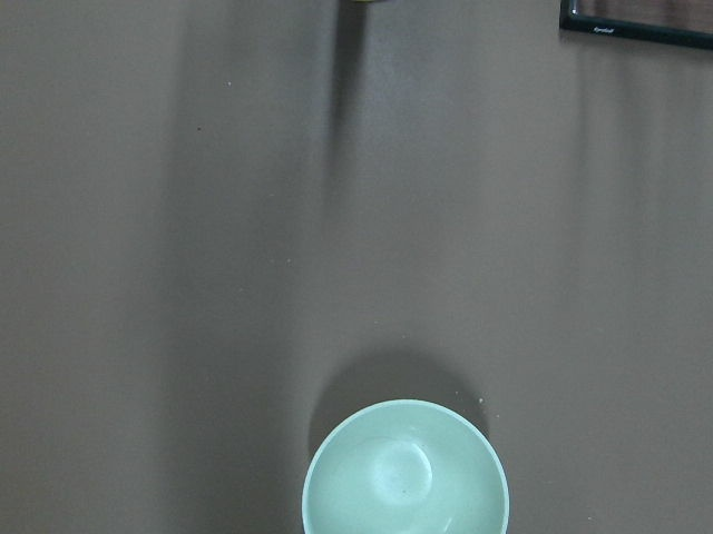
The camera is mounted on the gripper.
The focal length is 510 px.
**Question:** Can you measure point (x=644, y=376) to point (x=207, y=224)? (Unit: cm) Leave out the unit.
**Answer:** 36.1

**Question:** I'm wondering how far point (x=439, y=263) is from point (x=71, y=225). (Unit: cm) Leave out the unit.
**Answer:** 28.5

**Question:** Point (x=213, y=333) is how far from point (x=10, y=265)? (Unit: cm) Leave out the unit.
**Answer:** 16.2

**Question:** Range to point (x=71, y=225)? (Unit: cm) Leave out the unit.
**Answer:** 39.5

**Question:** Camera distance of point (x=338, y=128)? (Unit: cm) Leave out the unit.
**Answer:** 40.9

**Question:** Point (x=207, y=224) — depth? (Unit: cm) Leave out the unit.
**Answer:** 39.9

**Question:** distance camera point (x=439, y=263)
(Unit: cm) Leave out the unit.
**Answer:** 40.4

